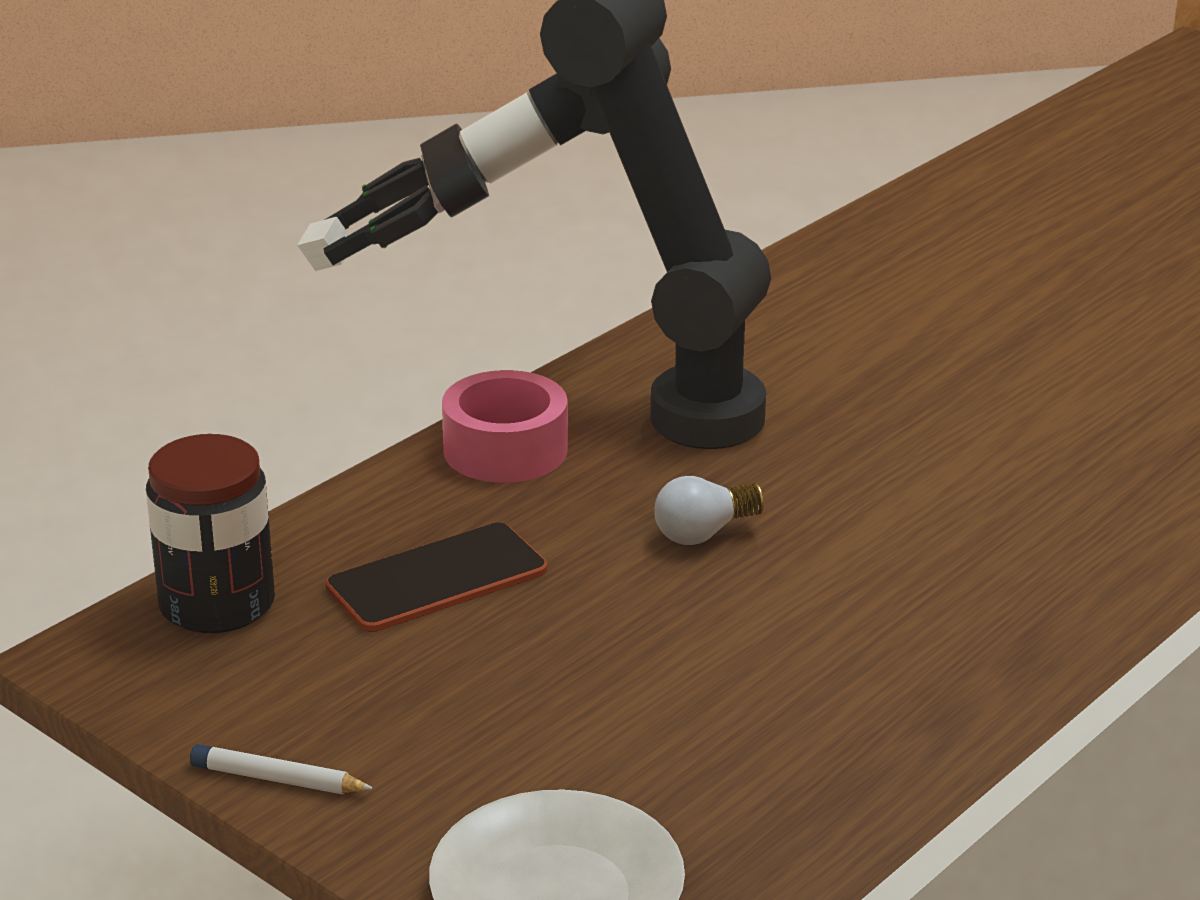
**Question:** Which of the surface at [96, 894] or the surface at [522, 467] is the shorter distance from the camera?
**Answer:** The surface at [522, 467]

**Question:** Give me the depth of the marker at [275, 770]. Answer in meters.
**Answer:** 1.60 m

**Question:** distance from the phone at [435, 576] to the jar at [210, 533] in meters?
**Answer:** 0.19 m

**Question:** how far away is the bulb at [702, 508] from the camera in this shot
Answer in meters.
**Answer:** 1.83 m

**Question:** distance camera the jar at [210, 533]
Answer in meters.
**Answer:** 1.70 m

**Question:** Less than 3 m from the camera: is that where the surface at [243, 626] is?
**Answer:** Yes

